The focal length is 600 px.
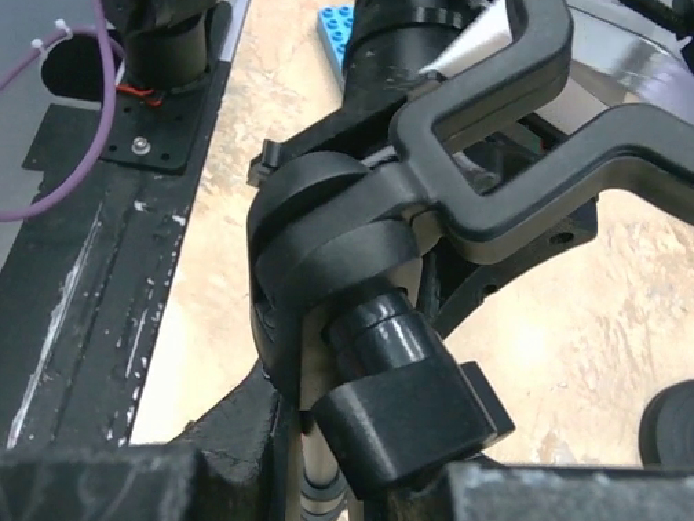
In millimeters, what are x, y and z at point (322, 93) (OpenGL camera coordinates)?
(-21, 145, -523)

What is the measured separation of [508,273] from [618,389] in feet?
0.882

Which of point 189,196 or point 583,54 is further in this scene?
point 189,196

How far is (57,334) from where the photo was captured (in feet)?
1.238

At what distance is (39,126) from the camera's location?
1.493 feet

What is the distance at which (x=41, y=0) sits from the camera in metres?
0.524

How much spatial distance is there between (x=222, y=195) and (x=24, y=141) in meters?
0.156

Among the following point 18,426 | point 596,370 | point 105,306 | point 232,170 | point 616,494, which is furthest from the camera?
point 232,170

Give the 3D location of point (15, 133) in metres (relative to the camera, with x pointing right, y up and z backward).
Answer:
(-0.253, 0.097, -0.449)

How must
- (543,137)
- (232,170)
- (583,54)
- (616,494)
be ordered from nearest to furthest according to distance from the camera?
1. (616,494)
2. (583,54)
3. (543,137)
4. (232,170)

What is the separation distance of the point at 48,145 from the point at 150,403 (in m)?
0.220

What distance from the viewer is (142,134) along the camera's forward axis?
46.3 cm

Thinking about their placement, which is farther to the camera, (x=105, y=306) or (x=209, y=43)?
(x=209, y=43)

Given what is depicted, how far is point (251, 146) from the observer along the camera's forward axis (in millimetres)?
483

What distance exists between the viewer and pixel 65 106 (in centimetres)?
46.8

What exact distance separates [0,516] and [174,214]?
0.418 metres

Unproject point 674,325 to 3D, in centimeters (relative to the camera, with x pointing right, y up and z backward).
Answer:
(24.4, -4.9, -44.9)

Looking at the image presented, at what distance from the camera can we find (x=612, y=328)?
441 mm

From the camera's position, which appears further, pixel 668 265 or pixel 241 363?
pixel 668 265

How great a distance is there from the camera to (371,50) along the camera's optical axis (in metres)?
0.206

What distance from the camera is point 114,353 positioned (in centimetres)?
37.8

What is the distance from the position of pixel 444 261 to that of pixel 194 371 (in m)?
0.234

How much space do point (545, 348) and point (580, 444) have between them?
0.068 metres
